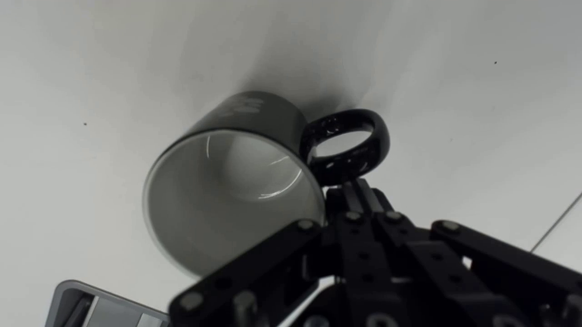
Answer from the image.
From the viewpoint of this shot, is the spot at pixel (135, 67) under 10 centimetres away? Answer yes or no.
No.

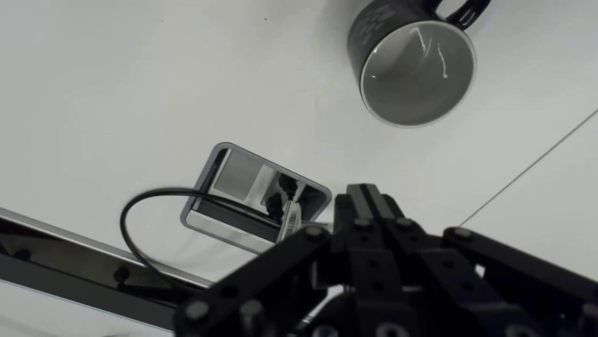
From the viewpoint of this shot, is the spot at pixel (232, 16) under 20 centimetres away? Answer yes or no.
No.

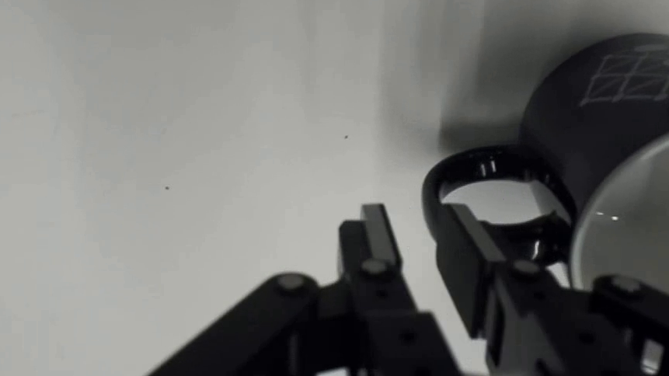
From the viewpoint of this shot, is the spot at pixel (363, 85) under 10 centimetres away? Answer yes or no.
No.

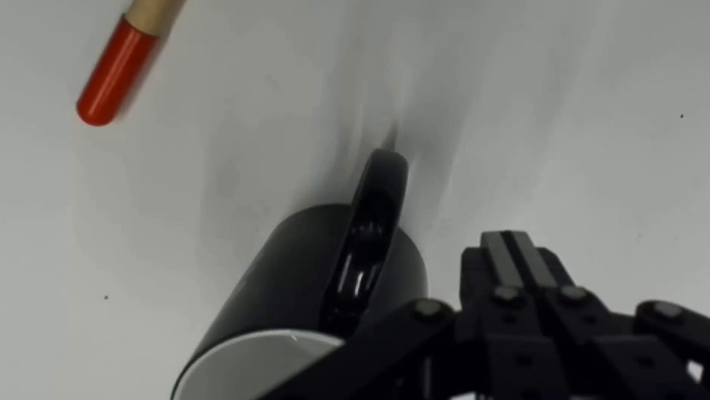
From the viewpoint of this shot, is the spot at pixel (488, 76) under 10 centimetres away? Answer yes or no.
No.

